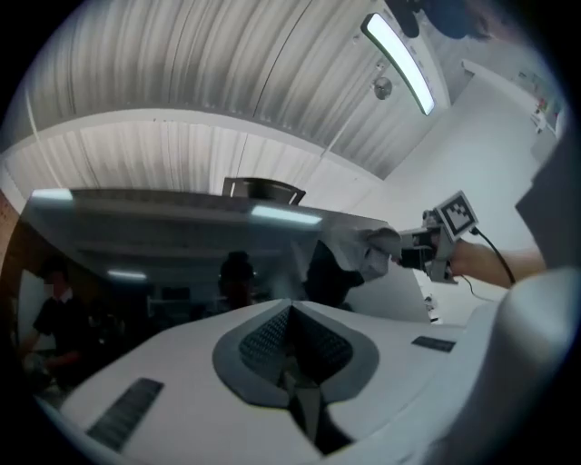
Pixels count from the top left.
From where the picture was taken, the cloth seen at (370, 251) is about 0.23 metres away.
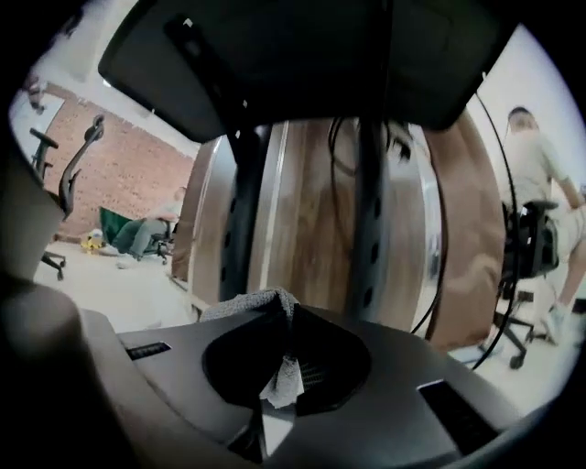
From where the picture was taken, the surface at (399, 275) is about 0.22 metres away.
